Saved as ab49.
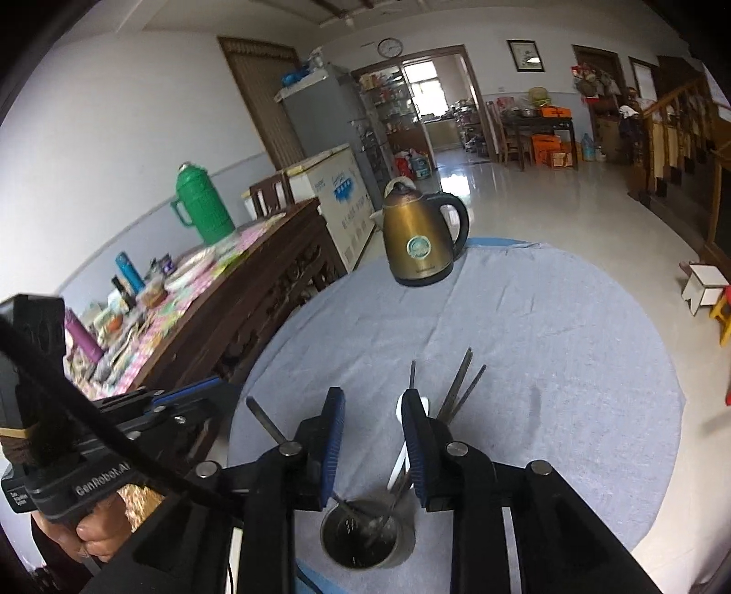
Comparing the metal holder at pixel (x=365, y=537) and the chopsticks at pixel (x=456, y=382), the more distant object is the chopsticks.
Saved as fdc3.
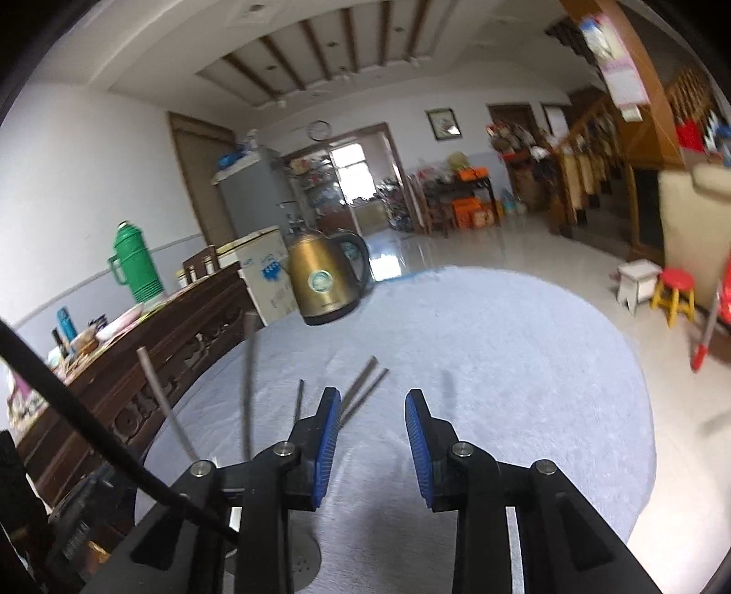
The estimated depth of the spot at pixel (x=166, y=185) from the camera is 1.73 m.
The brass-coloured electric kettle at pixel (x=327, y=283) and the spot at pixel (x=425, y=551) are 0.55 m apart.
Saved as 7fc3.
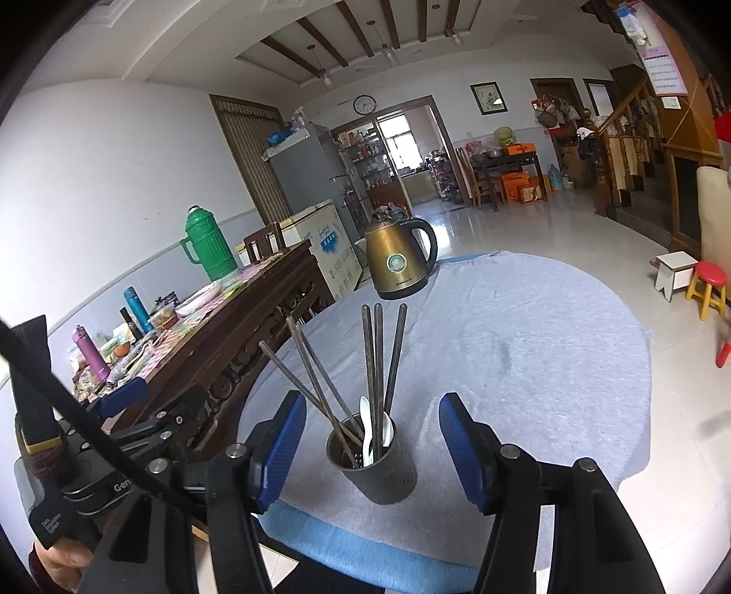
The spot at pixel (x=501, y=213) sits 3.24 m from the camera.
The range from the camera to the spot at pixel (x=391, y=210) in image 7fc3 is 4.14 m.
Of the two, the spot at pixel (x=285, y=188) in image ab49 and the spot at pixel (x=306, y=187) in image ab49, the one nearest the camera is the spot at pixel (x=285, y=188) in image ab49.
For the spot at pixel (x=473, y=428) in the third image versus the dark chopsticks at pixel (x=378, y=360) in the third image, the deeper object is the dark chopsticks at pixel (x=378, y=360) in the third image.
